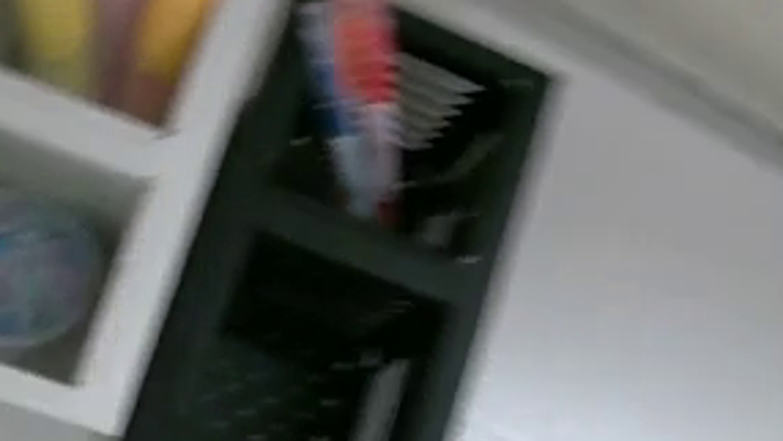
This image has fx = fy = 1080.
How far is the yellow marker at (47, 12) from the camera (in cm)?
36.9
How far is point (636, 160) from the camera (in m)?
0.566
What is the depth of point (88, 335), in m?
0.422
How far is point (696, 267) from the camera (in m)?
0.566
